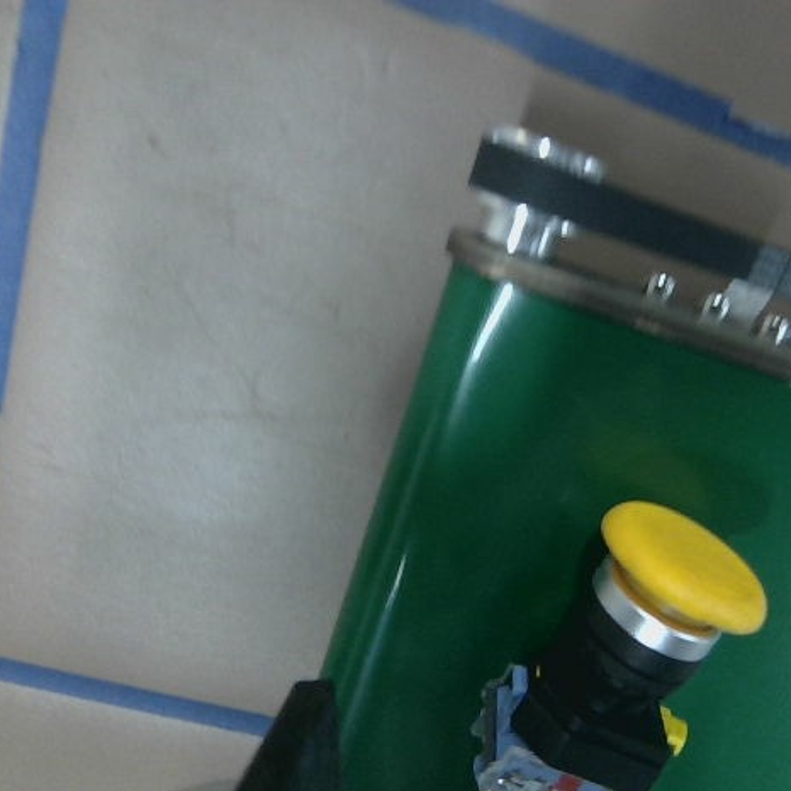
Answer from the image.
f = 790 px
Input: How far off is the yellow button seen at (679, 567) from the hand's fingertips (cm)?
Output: 3.5
